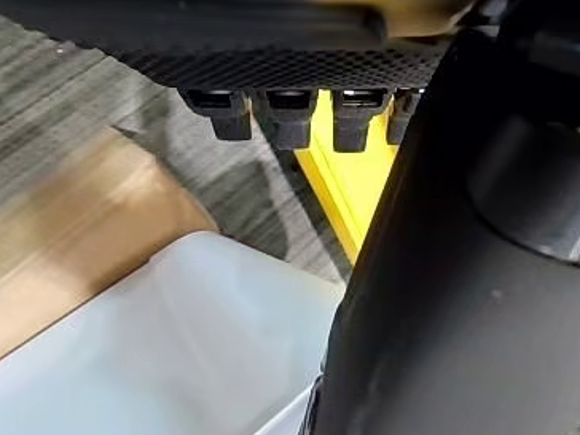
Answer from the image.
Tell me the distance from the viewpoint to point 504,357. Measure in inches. About 2.5 in.
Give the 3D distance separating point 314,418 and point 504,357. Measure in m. My estimate is 0.041 m.
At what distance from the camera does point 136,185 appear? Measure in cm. Around 46.5 cm.
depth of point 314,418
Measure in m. It's roughly 0.092 m from the lens.
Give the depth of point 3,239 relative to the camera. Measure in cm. I'd estimate 49.0 cm.
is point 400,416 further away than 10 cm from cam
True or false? False.
